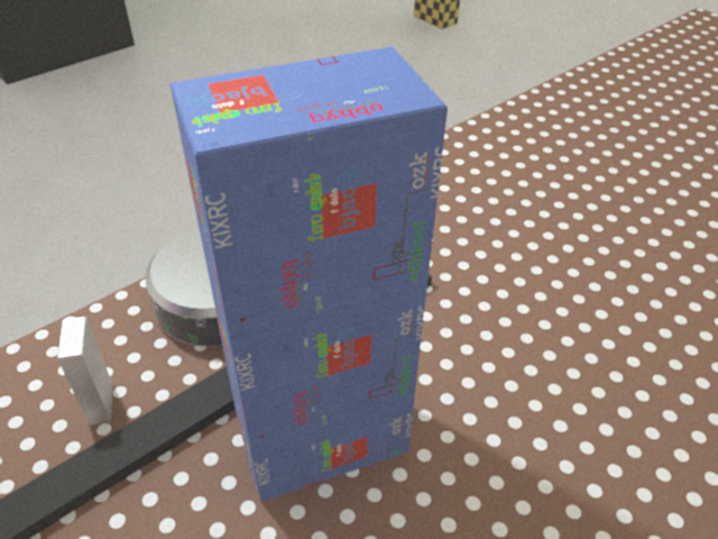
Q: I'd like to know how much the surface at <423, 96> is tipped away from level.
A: 0°.
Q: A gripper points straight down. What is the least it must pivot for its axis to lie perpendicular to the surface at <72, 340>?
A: 0°.
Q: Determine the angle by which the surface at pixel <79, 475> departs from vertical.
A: 90°.
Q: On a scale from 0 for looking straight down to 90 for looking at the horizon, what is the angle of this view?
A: 46°.
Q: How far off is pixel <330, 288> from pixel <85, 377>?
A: 171 mm.
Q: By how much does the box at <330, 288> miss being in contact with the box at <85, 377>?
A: 74 mm.
